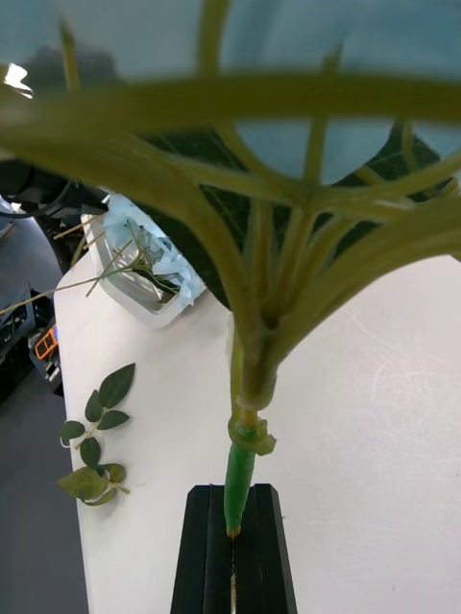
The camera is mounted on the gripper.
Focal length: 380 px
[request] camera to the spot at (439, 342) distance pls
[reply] 348 mm
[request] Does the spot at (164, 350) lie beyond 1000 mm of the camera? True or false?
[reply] false
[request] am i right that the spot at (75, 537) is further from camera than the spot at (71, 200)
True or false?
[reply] true
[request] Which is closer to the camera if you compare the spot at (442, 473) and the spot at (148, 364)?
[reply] the spot at (442, 473)
